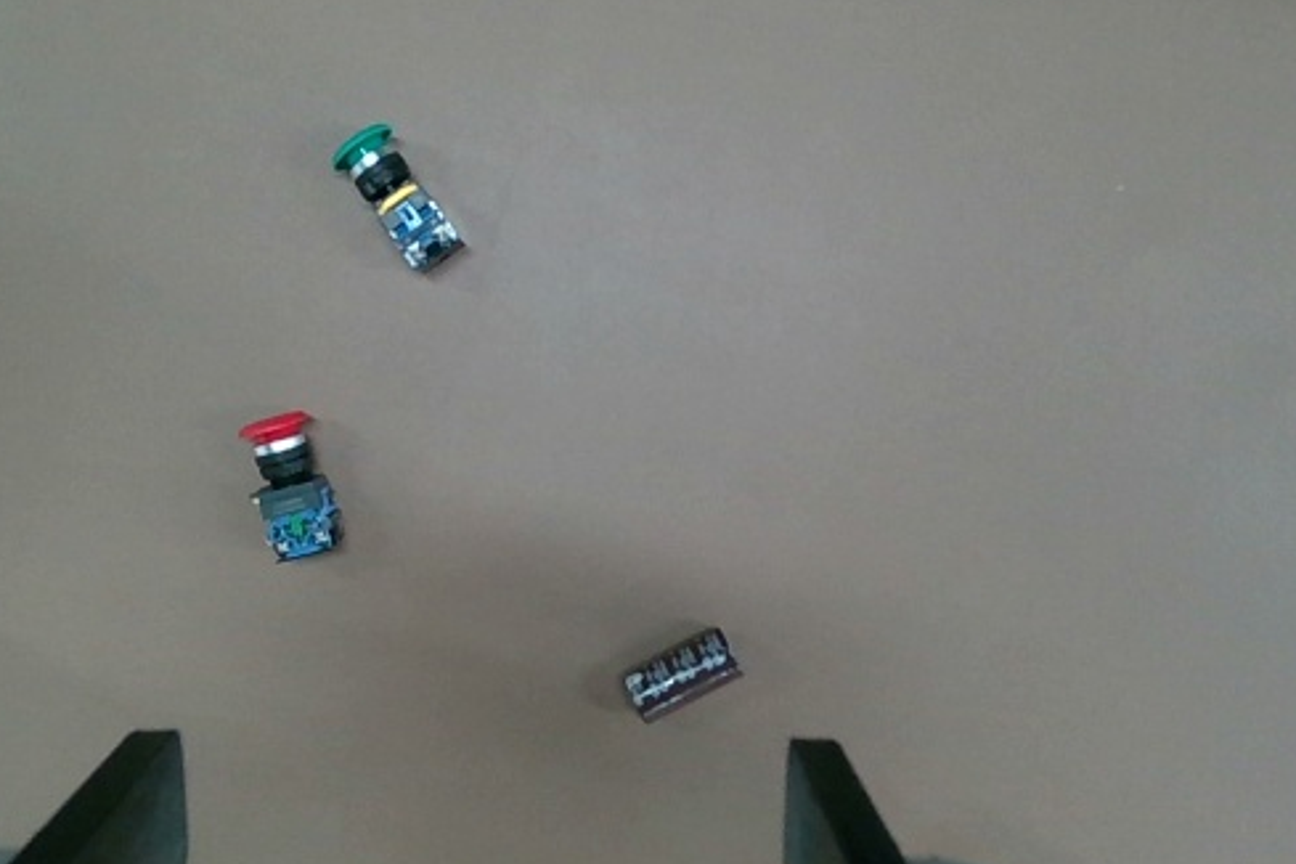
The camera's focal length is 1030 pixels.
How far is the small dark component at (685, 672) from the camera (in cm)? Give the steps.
Real size ~ 6.3 cm
Edge pixels: (629, 701), (731, 650)
Size in pixels = sqrt((731 - 629)**2 + (701 - 650)**2) = 114 px
Distance from the camera = focal length * real size / size in pixels = 1030 * 6.3 / 114 = 56.9 cm
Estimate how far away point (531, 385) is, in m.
0.583
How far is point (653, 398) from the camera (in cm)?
58.1
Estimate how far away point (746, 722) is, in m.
0.585
